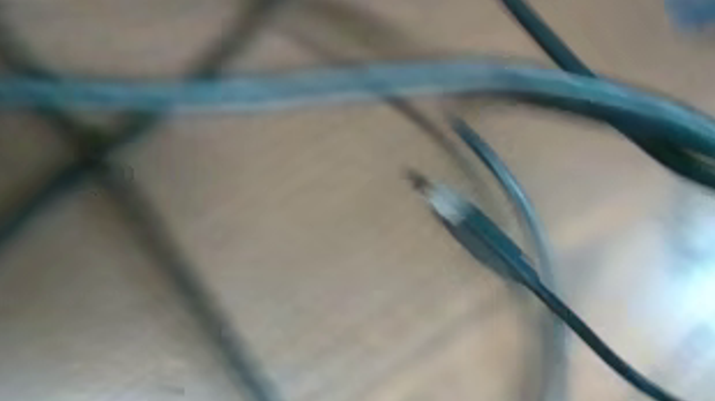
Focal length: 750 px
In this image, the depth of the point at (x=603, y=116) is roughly 31.0cm.
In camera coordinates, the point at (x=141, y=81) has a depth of 21.5cm.
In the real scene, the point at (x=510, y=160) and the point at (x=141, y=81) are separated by 13.5cm, point to point.
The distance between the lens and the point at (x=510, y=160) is 27.9cm.
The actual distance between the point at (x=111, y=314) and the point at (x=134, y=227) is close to 2.5cm.
